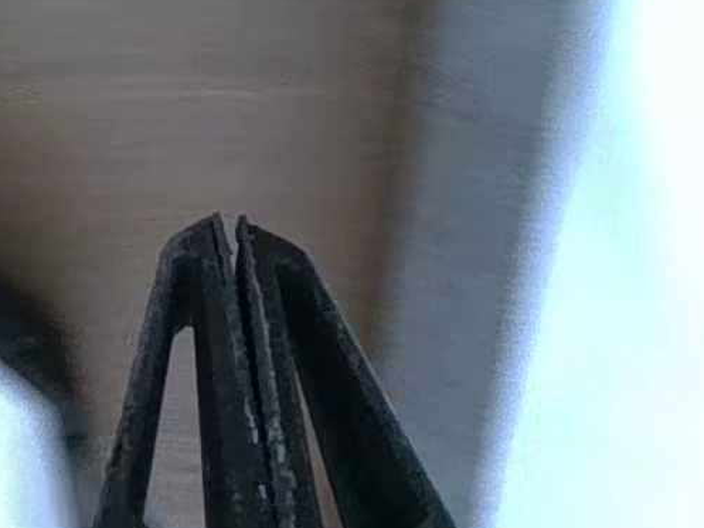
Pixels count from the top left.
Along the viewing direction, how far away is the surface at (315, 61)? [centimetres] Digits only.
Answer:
68.7
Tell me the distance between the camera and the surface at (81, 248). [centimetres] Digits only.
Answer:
70.9
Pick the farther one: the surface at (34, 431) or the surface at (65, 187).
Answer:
surface at (65, 187)
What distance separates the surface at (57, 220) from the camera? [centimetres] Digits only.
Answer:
69.4
